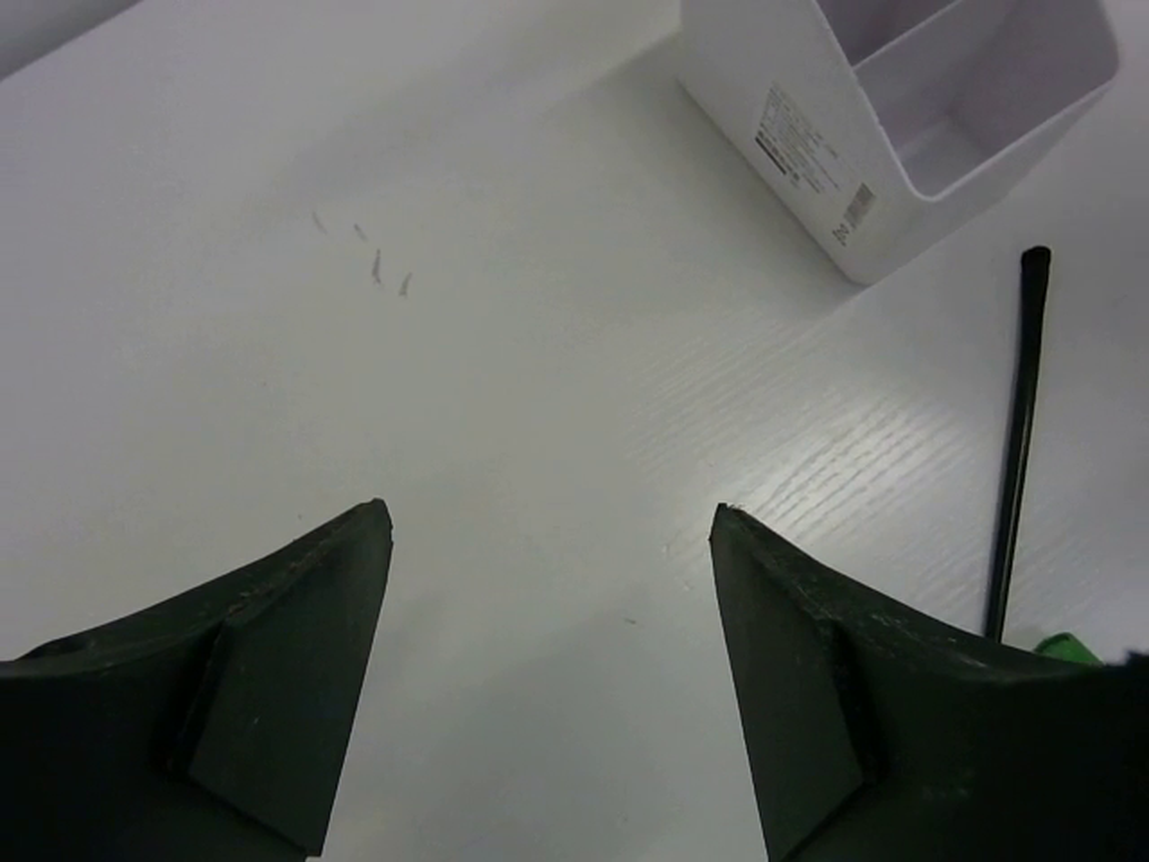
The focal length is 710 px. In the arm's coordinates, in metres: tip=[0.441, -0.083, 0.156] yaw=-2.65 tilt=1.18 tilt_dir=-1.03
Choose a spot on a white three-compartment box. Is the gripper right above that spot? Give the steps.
White three-compartment box: at (943, 115)
Spot straight below the gripper: (605, 582)
Error right in the picture ≈ 0.160 m
Error up in the picture ≈ 0.205 m
Picture right, in the arm's axes = (cos(yaw), sin(yaw)) = (cos(-2.65), sin(-2.65)) = (-0.882, -0.472)
Picture up, in the arm's axes = (-sin(yaw), cos(yaw)) = (0.472, -0.882)
Move = error right × picture right + error up × picture up = 0.160 × (-0.882, -0.472) + 0.205 × (0.472, -0.882) = (-0.044, -0.256) m
Goal = tip + move = (0.441, -0.083) + (-0.044, -0.256) = (0.397, -0.339) m
Distance to move = √((-0.044)² + (-0.256)²) = 0.260 m
Lined up (within 0.02 m)? 0.260 ≥ 0.02, so no
